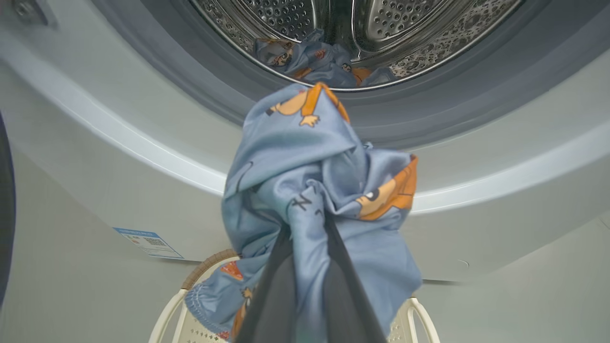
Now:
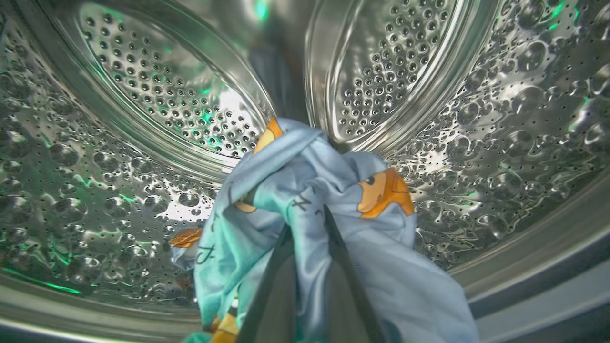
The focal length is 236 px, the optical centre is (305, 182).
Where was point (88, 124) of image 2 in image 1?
out of view
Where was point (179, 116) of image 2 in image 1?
out of view
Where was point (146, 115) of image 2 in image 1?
out of view
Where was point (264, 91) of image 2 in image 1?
out of view
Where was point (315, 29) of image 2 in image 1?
out of view
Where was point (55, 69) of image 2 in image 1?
out of view
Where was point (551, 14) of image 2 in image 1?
out of view
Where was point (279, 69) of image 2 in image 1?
out of view
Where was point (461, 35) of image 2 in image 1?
out of view
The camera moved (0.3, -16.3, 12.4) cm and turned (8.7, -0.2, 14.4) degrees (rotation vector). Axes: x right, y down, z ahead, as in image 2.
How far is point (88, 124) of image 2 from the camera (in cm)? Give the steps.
Match in image 1: out of view, so can't triangulate
Depth ~ 26.8 cm
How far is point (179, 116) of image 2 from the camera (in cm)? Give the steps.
Match in image 1: out of view, so can't triangulate
Depth ~ 32.7 cm
